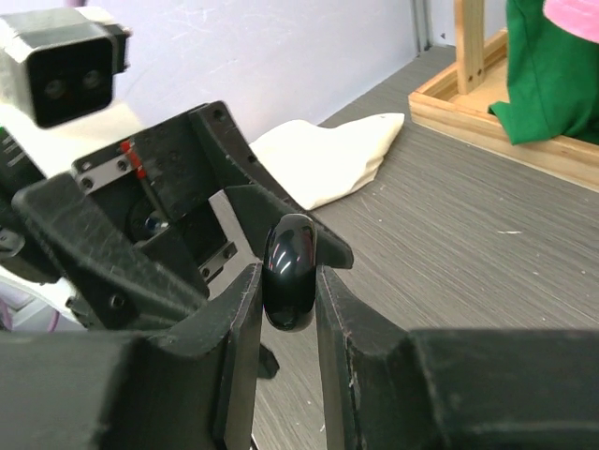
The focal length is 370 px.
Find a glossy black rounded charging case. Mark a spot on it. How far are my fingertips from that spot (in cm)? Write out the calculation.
Where the fingertips would meet: at (289, 273), depth ~ 14.9 cm
Glossy black rounded charging case: at (288, 267), depth ~ 13.4 cm
Forward = object depth - fingertip depth = 13.4 - 14.9 = -1.5 cm
Right of the fingertips ~ 0.0 cm
Down from the fingertips ~ -0.4 cm
Straight-line distance = sqrt(forward**2 + right**2 + down**2) = sqrt((-1.5)**2 + 0.0**2 + (-0.4)**2) = 1.6 cm
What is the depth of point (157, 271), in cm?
15.3
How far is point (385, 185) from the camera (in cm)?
56.0
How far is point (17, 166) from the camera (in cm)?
20.2
